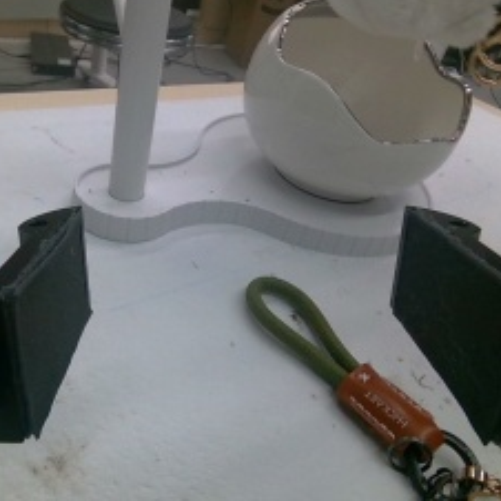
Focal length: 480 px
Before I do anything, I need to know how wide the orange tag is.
1.9 cm

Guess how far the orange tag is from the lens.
18.2 cm

